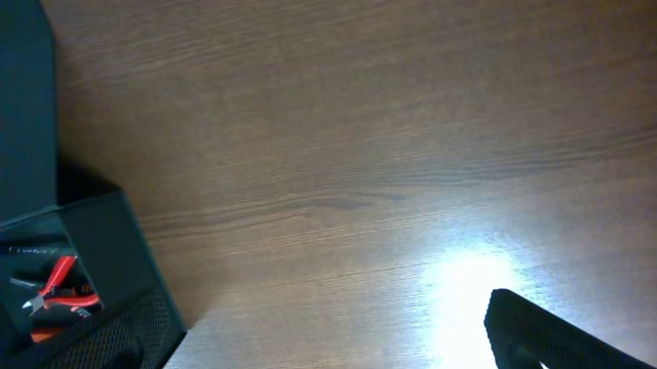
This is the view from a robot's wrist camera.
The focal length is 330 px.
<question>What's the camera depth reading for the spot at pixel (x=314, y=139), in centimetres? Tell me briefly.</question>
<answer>Maybe 33.6 cm.</answer>
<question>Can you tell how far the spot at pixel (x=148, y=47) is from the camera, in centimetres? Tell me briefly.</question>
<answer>The depth is 32.6 cm.</answer>
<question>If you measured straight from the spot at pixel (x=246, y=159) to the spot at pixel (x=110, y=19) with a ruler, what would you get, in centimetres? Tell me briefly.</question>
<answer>Looks like 18.9 cm.</answer>
